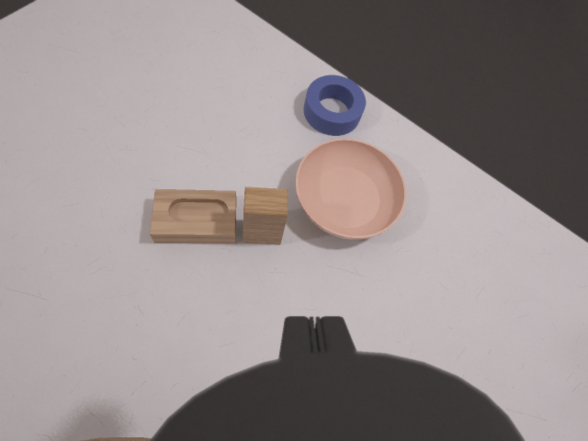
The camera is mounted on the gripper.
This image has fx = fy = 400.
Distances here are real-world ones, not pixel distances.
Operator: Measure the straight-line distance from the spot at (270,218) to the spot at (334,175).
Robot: 95 millimetres
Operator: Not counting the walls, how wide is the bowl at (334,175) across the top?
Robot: 86 millimetres
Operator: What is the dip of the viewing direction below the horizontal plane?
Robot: 65°
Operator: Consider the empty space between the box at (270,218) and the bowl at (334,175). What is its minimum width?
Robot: 14 millimetres
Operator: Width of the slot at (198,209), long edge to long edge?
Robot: 19 millimetres
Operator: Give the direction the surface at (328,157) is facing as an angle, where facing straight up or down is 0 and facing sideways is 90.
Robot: 43°
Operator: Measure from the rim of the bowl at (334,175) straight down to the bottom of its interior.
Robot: 19 millimetres
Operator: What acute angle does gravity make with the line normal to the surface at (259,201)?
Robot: 0°
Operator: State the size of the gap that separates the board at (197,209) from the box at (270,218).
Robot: 6 millimetres
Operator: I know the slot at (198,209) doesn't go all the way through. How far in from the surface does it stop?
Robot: 6 millimetres
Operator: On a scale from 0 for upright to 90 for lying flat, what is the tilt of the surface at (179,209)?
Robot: 90°
